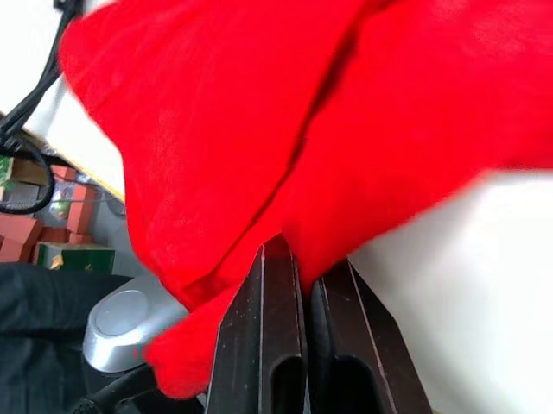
Input: What distance separates pixel (336, 270) from the camera? Roughly is fine.
Output: 7 centimeters.
Input: which one is more distant pixel (46, 104) or pixel (192, 159)
Output: Pixel (46, 104).
Input: How far into the scene is pixel (148, 31), counting from the camera? Roughly is fine.
Output: 15 centimeters.
